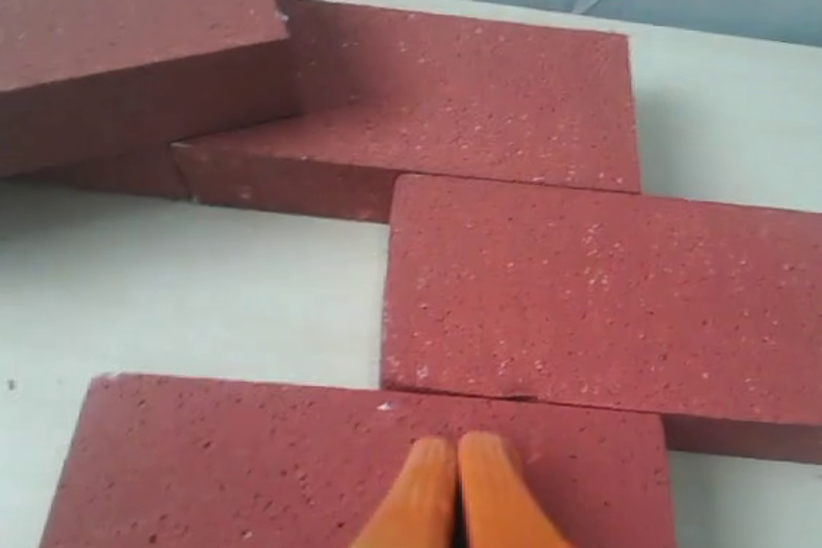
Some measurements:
Measured at the fingertips, my distance to the brick at (x=293, y=534) is 7.0 in.
